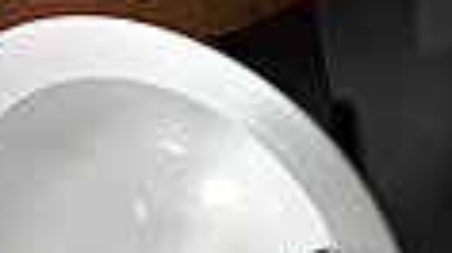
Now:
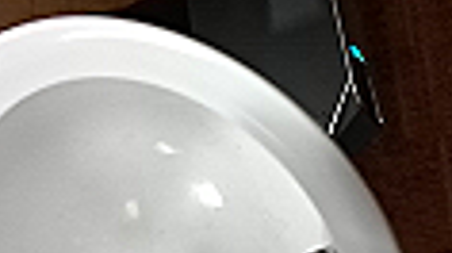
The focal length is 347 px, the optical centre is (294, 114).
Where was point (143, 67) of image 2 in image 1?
moved
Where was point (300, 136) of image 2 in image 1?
moved
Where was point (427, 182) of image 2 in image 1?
out of view
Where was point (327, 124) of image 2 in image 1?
out of view
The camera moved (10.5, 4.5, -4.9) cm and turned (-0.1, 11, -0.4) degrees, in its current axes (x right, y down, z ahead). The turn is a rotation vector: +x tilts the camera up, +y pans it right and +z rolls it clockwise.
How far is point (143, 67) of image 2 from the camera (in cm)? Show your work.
Same point in image 1: it moved, so can't triangulate
Depth by eye: about 12.6 cm
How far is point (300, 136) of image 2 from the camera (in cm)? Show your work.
Same point in image 1: it moved, so can't triangulate
Depth by eye: about 11.4 cm
